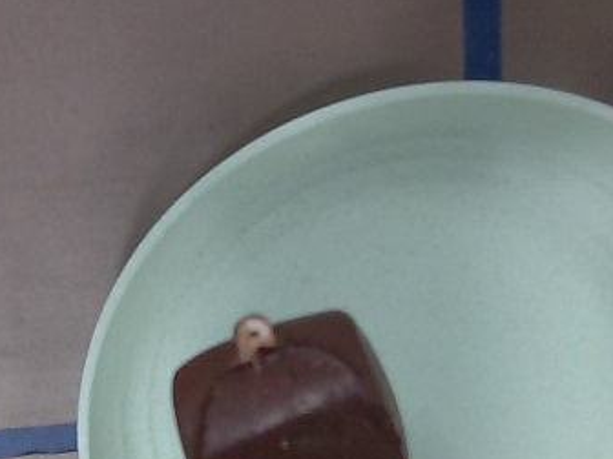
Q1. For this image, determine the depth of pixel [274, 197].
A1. about 22.8 cm

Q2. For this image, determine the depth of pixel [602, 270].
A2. about 24.2 cm

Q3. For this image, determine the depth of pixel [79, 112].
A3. about 22.7 cm

